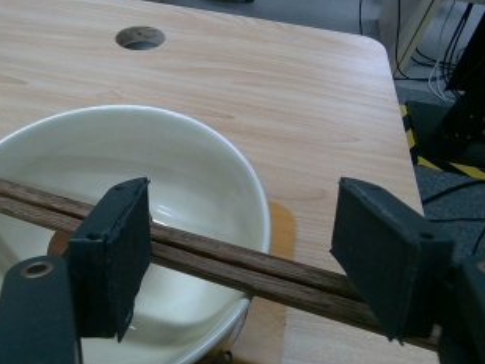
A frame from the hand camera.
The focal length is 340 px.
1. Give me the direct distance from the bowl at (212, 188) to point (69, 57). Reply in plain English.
I'd say 23.2 cm.
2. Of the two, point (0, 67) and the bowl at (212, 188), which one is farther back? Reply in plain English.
Point (0, 67), I'd say.
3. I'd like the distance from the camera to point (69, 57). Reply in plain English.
It's 29.9 cm away.
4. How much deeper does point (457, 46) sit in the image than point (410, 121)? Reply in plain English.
Point (457, 46) is farther by 32.2 cm.
